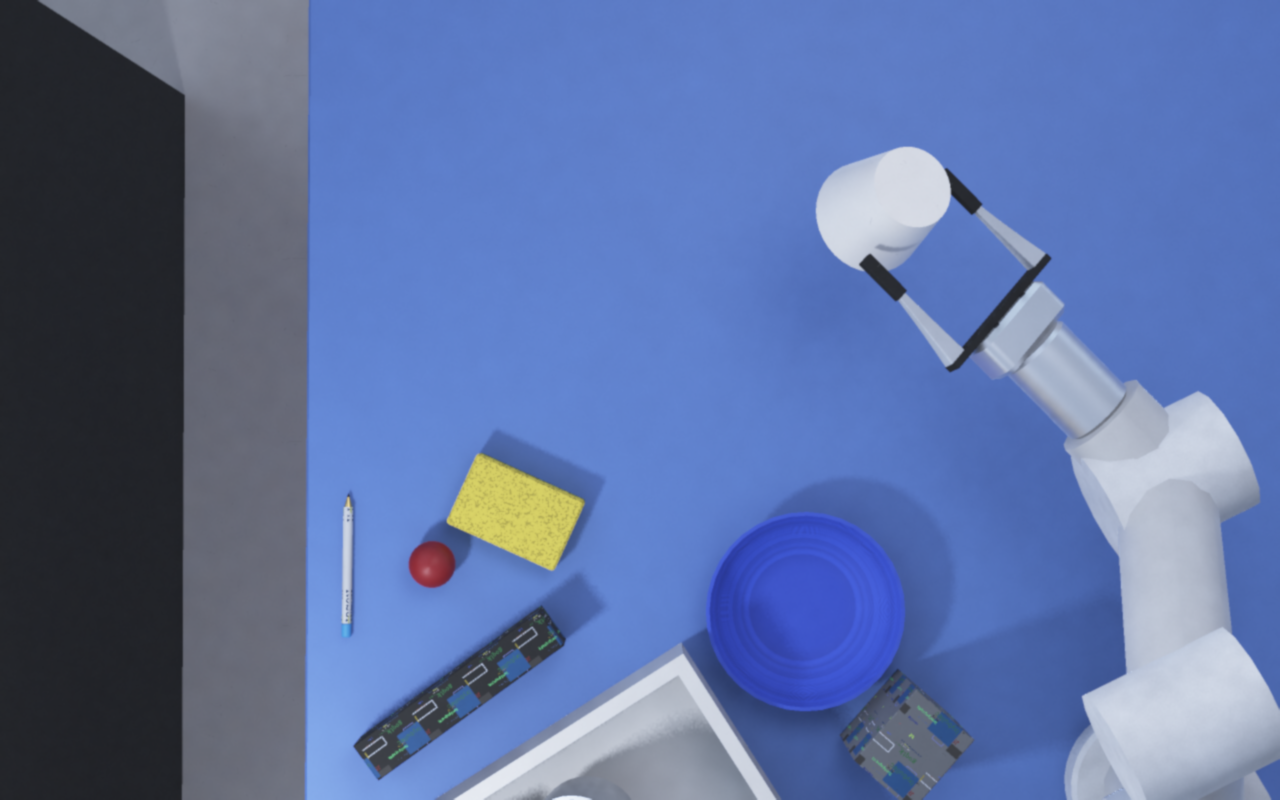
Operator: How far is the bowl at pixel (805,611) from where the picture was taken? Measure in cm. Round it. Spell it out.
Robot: One hundred seventy-six centimetres.
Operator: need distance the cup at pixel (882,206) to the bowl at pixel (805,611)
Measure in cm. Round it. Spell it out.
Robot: Forty-two centimetres.
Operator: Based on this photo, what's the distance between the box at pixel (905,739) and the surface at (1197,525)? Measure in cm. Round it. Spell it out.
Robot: Thirty-one centimetres.
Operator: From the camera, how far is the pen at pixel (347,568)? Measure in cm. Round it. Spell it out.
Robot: One hundred seventy-five centimetres.
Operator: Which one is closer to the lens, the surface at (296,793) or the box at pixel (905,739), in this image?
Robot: The box at pixel (905,739).
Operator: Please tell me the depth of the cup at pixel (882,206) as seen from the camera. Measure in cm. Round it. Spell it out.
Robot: One hundred forty-nine centimetres.
